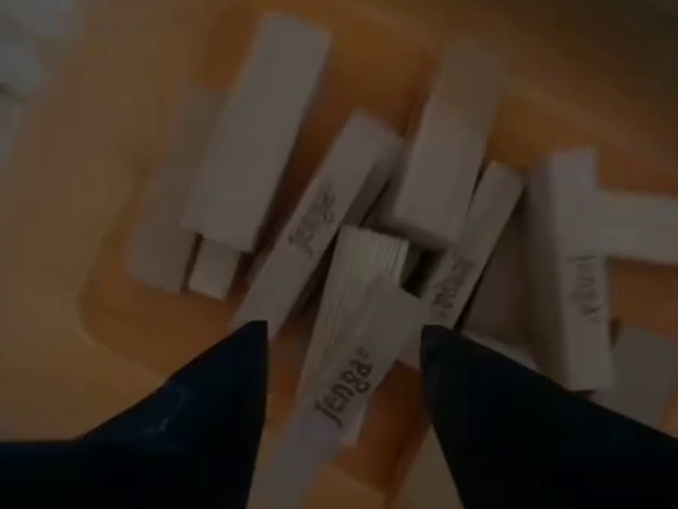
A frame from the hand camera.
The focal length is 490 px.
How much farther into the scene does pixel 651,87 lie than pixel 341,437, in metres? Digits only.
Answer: 0.025
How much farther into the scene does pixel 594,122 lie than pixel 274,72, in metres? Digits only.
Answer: 0.033
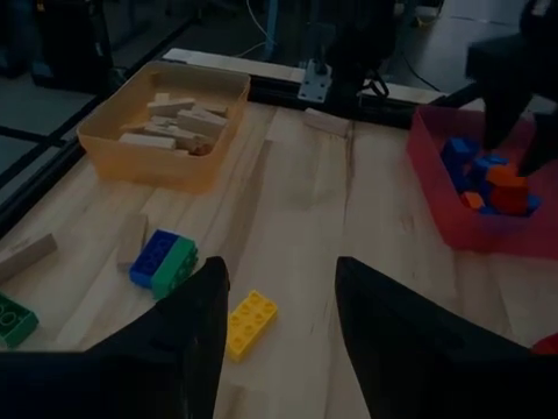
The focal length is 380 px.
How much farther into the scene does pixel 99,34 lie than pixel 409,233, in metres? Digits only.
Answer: 1.638
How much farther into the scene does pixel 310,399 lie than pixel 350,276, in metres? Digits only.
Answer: 0.234
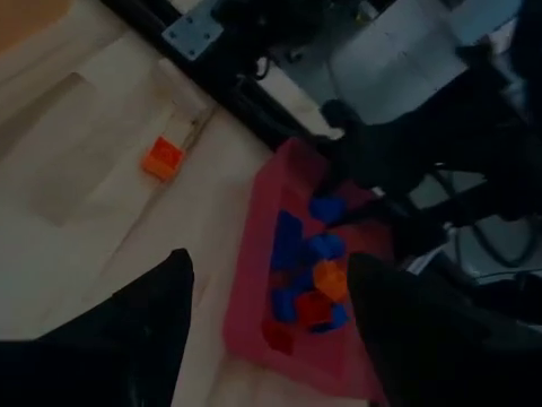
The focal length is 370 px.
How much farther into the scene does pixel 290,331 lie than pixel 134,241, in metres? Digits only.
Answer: 0.058
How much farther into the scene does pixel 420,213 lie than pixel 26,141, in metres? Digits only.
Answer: 0.247
